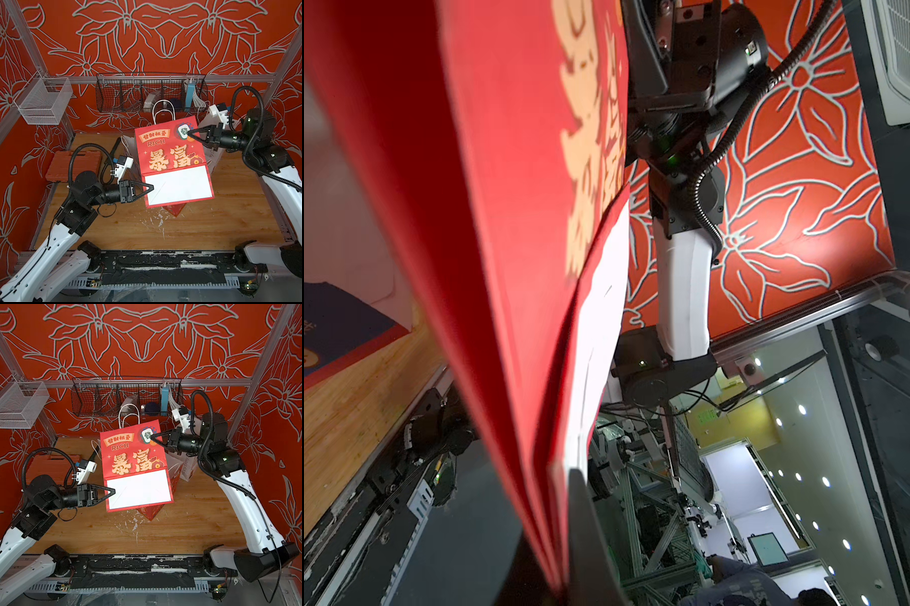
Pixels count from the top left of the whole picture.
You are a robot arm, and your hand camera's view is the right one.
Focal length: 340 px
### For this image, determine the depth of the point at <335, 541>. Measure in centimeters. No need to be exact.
Around 34 cm

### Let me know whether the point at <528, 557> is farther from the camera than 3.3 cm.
Yes

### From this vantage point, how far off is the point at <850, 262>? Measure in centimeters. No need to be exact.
Around 79 cm

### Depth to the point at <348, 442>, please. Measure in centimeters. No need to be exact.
Around 40 cm

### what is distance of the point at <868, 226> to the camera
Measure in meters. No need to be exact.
Around 0.77 m

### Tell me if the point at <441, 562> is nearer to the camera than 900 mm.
Yes

